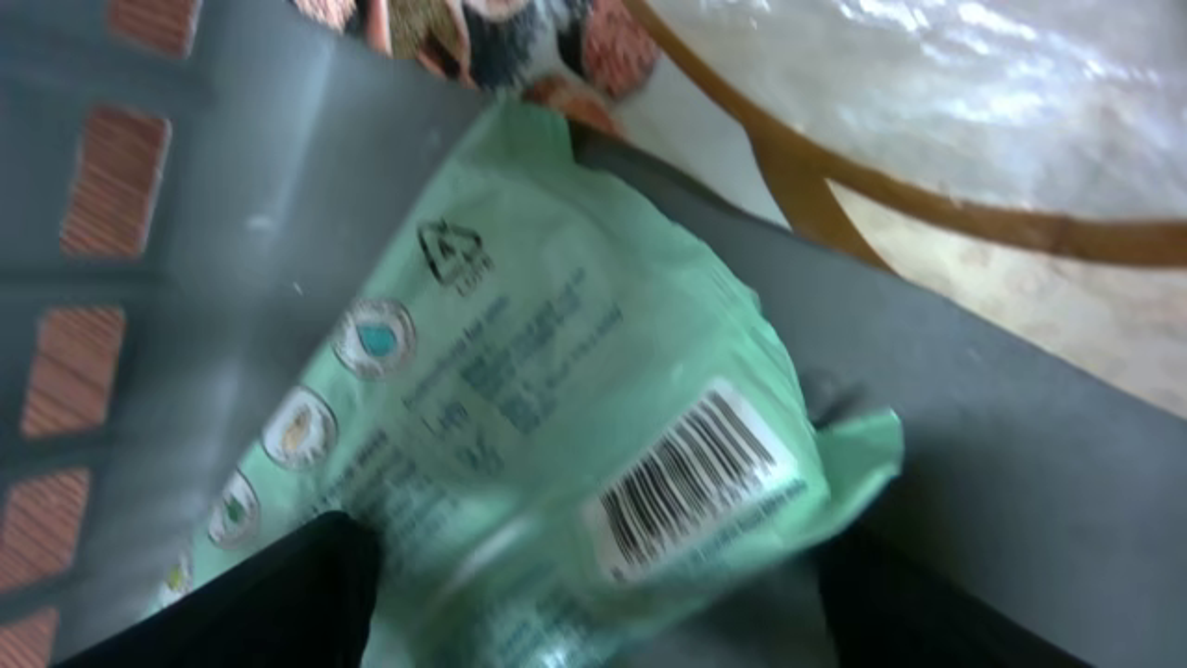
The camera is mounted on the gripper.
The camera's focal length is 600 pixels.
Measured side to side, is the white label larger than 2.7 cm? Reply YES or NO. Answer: NO
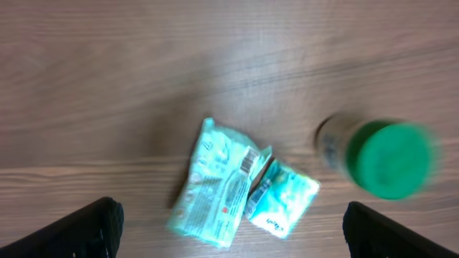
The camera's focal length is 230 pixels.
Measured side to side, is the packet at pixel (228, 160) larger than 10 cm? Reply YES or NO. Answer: NO
